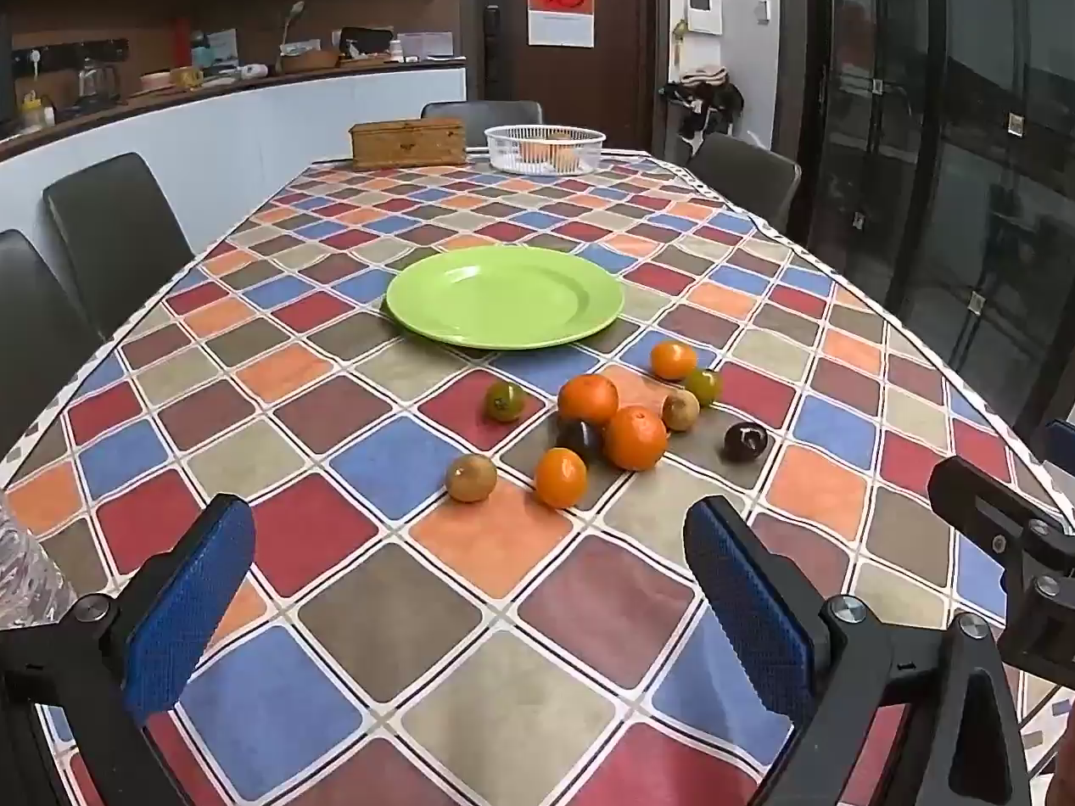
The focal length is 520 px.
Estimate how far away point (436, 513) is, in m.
0.279
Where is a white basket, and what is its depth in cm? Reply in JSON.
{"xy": [545, 148], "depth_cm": 95.1}
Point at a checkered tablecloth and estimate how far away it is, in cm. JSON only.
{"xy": [476, 691], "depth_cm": 18.8}
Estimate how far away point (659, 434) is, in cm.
29.2
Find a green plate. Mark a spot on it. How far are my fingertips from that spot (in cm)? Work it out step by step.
Where the fingertips would meet: pixel (468, 487), depth ~ 13.1 cm
Green plate: pixel (506, 297), depth ~ 50.0 cm
Forward = object depth - fingertip depth = 50.0 - 13.1 = 36.9 cm
Right of the fingertips ~ 3.5 cm
Down from the fingertips ~ -8.7 cm
Total distance = sqrt(forward**2 + right**2 + down**2) = sqrt(36.9**2 + 3.5**2 + (-8.7)**2) = 38.1 cm
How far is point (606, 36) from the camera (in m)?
2.189
